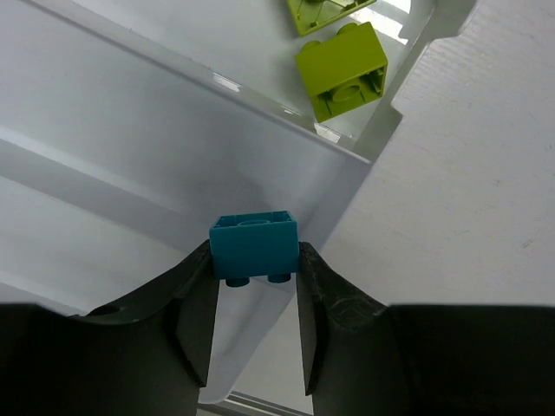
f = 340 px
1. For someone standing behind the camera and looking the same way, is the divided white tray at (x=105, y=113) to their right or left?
left
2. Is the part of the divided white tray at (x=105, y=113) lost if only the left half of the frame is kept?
no
